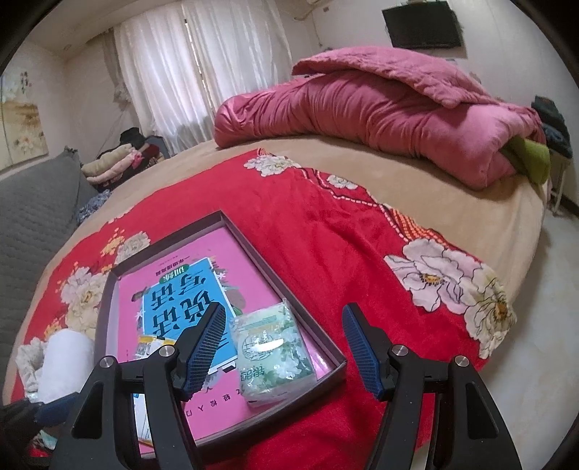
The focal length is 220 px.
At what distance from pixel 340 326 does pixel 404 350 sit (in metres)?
0.110

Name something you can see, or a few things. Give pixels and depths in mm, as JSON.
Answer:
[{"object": "green tissue pack", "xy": [271, 356], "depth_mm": 144}]

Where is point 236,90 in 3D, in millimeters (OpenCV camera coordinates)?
(-632, -2005, 2277)

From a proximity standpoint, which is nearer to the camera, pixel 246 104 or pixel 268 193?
pixel 268 193

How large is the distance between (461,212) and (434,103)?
23.5 centimetres

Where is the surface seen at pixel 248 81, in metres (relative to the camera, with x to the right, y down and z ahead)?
(-0.485, -2.152, 2.284)

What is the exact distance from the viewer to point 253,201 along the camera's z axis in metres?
0.419

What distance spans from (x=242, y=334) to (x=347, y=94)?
627mm

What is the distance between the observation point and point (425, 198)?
300 mm

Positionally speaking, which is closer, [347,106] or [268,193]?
[268,193]

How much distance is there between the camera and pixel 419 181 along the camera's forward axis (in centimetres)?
34.3

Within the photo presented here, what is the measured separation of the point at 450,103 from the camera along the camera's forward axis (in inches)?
9.51

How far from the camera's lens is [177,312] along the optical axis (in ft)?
0.752

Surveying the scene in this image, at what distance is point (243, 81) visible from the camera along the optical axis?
7.388ft

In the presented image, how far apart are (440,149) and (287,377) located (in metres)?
0.427

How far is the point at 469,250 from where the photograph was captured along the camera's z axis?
0.201m

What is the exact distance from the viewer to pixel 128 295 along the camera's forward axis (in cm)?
27.2

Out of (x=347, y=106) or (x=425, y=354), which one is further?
(x=347, y=106)
